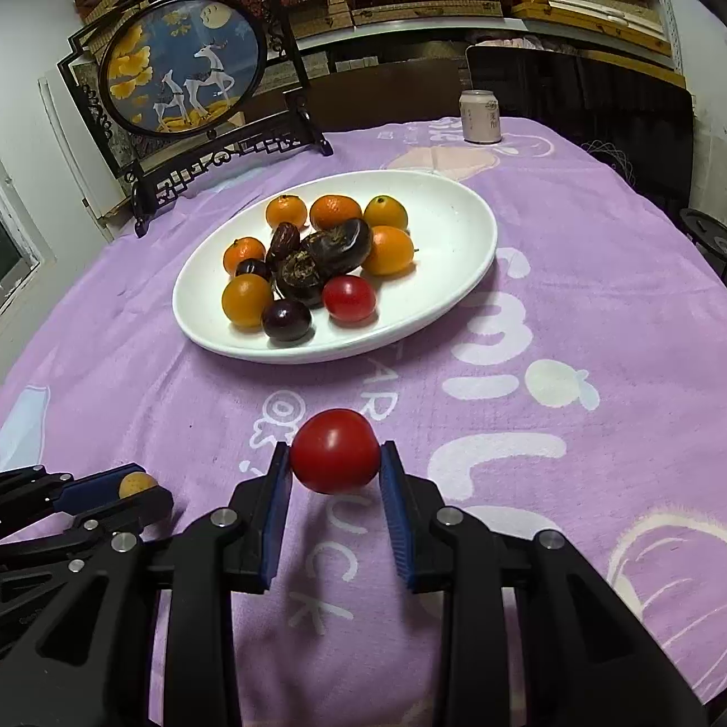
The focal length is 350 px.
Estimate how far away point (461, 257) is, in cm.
22.2
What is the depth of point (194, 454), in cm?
18.5
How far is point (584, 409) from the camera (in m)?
0.139
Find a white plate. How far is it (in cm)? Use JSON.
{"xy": [453, 228], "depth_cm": 25.2}
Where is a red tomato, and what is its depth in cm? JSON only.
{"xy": [335, 453], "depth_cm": 10.8}
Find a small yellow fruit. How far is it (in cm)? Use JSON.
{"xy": [133, 483], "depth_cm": 14.9}
